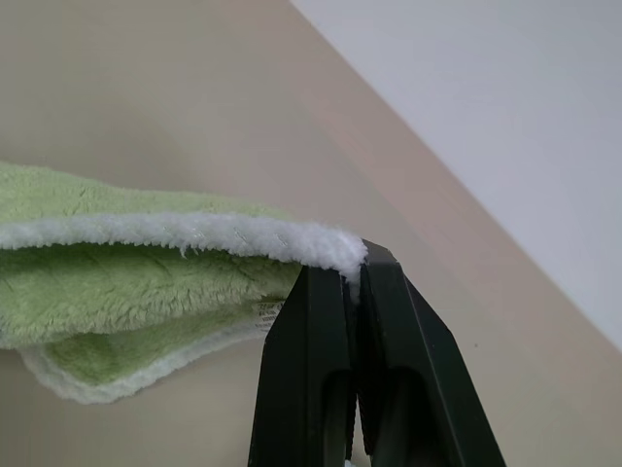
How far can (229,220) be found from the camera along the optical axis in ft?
0.263

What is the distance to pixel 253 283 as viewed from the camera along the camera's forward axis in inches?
3.57

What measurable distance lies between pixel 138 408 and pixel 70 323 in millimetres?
108

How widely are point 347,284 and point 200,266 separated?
3.9 centimetres

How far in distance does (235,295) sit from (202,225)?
0.84 inches

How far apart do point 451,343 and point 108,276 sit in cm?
8.7

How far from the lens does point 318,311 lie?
0.218 feet

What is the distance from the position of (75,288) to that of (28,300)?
0.015 meters

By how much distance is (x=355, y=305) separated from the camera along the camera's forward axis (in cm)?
7.5

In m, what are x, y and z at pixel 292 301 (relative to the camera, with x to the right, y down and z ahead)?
(-0.003, 0.012, 0.070)

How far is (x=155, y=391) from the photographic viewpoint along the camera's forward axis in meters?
0.197

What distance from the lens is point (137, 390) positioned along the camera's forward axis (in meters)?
0.187

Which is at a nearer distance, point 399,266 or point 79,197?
point 399,266

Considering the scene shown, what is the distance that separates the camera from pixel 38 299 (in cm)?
10.6

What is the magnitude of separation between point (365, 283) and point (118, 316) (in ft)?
0.224

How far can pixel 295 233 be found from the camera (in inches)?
3.07

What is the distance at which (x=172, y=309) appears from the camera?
3.83 inches

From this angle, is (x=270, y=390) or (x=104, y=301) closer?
(x=270, y=390)

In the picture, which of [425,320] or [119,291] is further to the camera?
[119,291]

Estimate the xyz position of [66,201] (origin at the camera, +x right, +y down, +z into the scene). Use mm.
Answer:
(-65, -9, 104)

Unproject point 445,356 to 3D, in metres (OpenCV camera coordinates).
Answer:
(0.023, 0.021, 0.064)
